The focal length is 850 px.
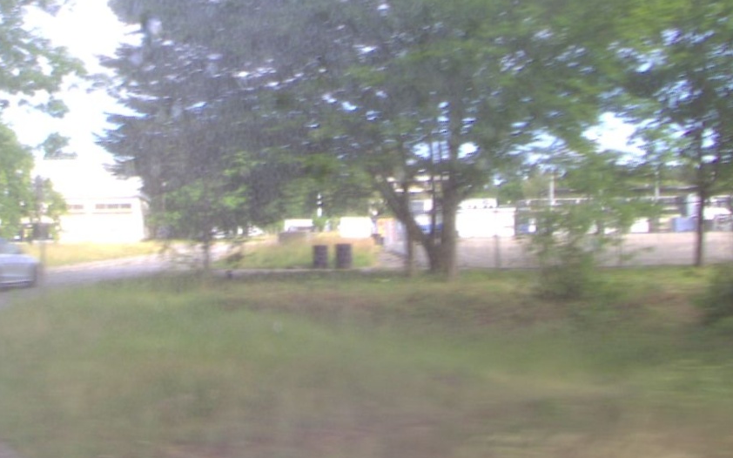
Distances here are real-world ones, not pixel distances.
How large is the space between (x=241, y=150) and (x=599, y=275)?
7.08 m

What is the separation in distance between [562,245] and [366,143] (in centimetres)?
767

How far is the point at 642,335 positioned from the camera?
9.61m

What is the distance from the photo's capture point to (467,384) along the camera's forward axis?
6.81 meters

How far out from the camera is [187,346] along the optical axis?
906 centimetres

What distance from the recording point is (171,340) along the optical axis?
8.87 m

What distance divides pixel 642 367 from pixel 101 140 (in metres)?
14.8

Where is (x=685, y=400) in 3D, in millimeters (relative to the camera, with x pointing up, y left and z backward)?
(-1064, -2003, -5803)

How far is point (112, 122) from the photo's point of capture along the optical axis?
2059 centimetres

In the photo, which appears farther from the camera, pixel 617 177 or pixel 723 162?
pixel 723 162

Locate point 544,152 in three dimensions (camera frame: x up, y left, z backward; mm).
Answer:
(1661, -3962, -20317)

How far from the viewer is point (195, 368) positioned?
23.2ft

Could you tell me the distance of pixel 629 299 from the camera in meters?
13.0

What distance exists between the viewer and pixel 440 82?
743 inches

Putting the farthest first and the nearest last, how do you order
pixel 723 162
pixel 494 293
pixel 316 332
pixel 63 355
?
pixel 723 162
pixel 494 293
pixel 316 332
pixel 63 355

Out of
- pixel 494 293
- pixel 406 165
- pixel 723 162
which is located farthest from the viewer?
pixel 723 162

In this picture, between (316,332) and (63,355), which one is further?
(316,332)

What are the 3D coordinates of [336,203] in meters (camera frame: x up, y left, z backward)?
(0.74, 0.99, -26.27)

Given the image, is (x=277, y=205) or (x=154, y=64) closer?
(x=154, y=64)

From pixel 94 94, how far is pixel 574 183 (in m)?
16.1

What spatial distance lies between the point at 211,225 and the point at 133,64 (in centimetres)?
435

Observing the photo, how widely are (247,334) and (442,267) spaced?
38.8ft

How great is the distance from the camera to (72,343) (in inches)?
364
